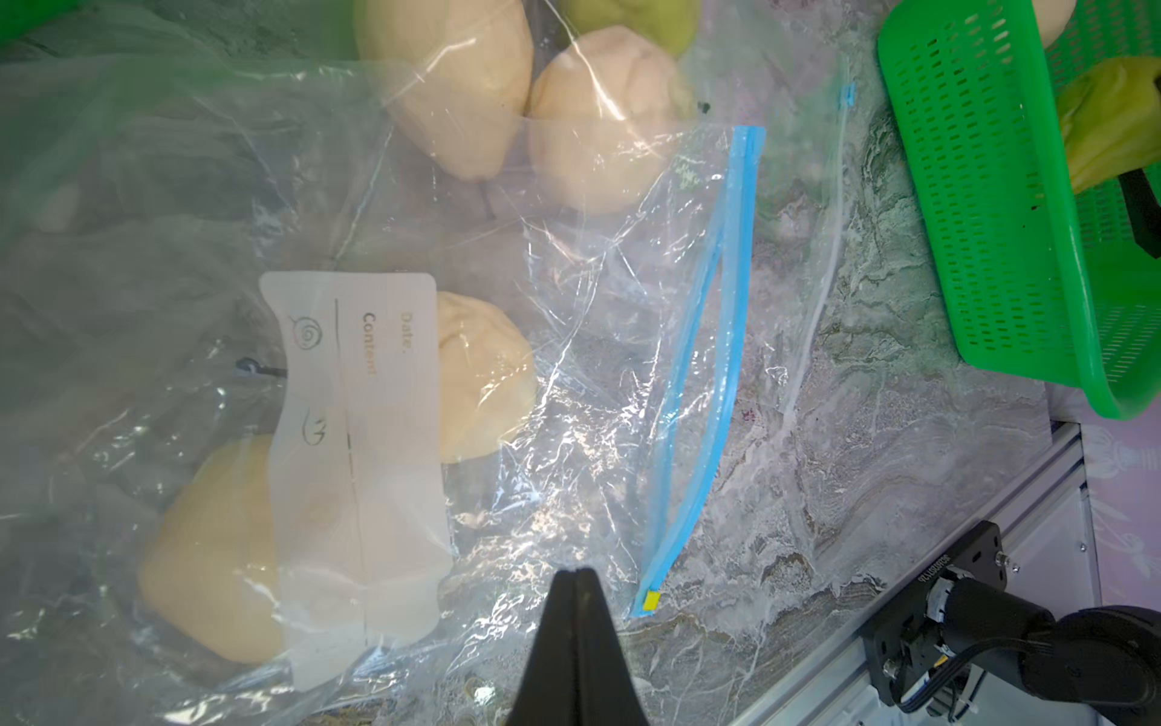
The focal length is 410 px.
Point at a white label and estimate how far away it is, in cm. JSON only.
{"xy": [357, 480], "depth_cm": 13.1}
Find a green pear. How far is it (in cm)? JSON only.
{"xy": [655, 23], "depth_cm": 19.6}
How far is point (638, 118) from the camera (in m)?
0.180
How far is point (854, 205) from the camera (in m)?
0.332
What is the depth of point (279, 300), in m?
0.122
